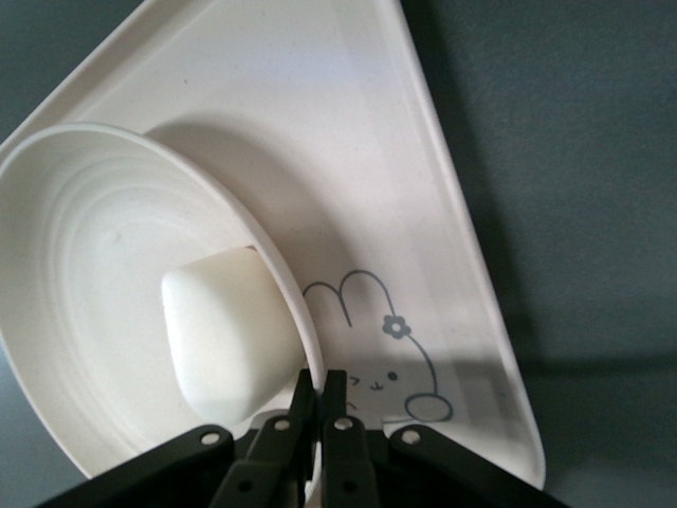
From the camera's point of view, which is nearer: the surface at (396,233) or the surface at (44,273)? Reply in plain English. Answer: The surface at (396,233) and the surface at (44,273) differ in depth, and the closer of them is the surface at (396,233).
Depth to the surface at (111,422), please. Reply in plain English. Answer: The range from the camera to the surface at (111,422) is 223mm.
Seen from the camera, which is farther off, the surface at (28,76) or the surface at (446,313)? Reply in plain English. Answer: Comparing how far the surface at (28,76) and the surface at (446,313) are from the camera, the farther is the surface at (28,76).
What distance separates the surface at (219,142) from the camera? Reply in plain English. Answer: The camera is separated from the surface at (219,142) by 162mm.
